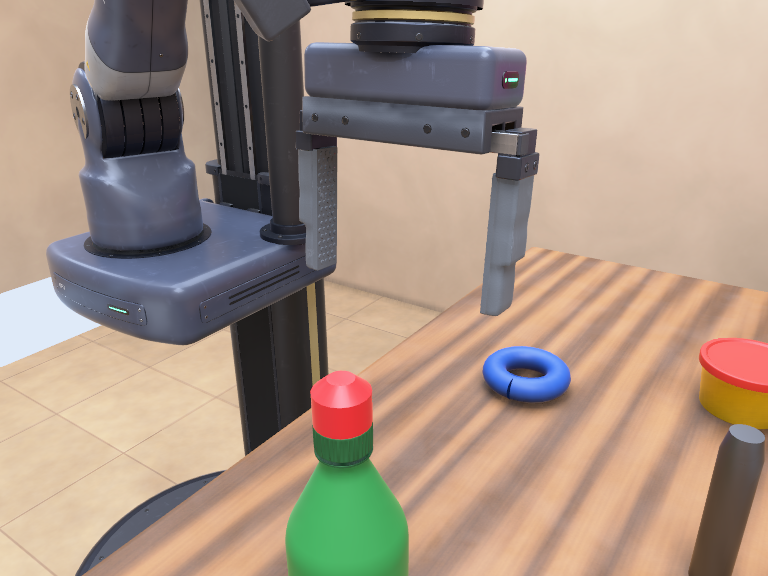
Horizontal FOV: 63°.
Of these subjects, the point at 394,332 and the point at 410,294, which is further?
the point at 410,294

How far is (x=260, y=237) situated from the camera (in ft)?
2.803

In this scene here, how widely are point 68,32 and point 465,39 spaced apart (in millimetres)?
3242

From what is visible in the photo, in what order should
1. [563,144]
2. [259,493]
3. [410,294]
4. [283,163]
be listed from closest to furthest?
[259,493] < [283,163] < [563,144] < [410,294]

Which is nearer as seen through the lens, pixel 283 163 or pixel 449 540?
pixel 449 540

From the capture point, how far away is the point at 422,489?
1.754ft

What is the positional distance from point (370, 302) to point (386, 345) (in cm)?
40.9

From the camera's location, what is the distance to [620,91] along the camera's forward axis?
2.027 metres

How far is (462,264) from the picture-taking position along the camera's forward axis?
259.2cm

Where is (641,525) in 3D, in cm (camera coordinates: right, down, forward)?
(20.2, 18.7, 49.5)

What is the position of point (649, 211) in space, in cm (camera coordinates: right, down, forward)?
(88.5, -25.5, 210.0)

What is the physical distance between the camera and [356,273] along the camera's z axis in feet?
9.655

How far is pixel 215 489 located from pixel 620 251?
194.9cm

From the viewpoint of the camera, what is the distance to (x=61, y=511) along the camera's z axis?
1653 millimetres

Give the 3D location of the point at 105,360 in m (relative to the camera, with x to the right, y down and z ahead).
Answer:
(-1.052, 0.274, 2.378)

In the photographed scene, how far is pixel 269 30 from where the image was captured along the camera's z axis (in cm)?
26.5

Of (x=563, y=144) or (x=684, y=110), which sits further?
(x=563, y=144)

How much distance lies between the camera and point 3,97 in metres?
2.788

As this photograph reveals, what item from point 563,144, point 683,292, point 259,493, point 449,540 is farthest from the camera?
point 563,144

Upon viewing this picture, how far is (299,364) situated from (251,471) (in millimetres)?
513

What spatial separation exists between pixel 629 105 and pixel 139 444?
73.49 inches

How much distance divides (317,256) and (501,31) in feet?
6.691

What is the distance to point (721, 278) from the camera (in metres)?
2.042
